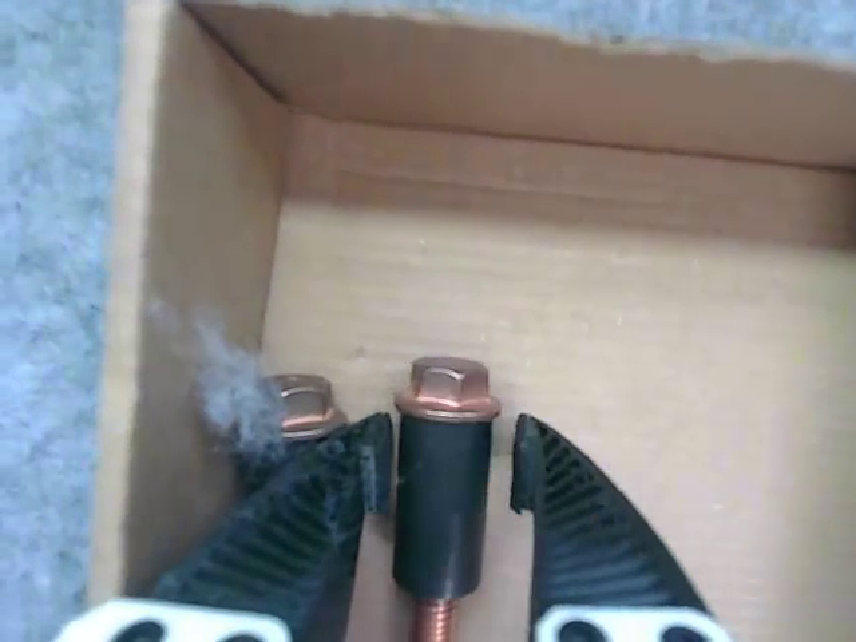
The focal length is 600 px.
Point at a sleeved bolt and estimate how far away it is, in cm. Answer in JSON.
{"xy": [442, 515], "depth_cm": 10.9}
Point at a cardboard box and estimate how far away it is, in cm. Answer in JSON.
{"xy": [535, 174], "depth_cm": 12.6}
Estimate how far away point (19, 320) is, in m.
0.13
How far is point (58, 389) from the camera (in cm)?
12.8
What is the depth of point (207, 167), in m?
0.09
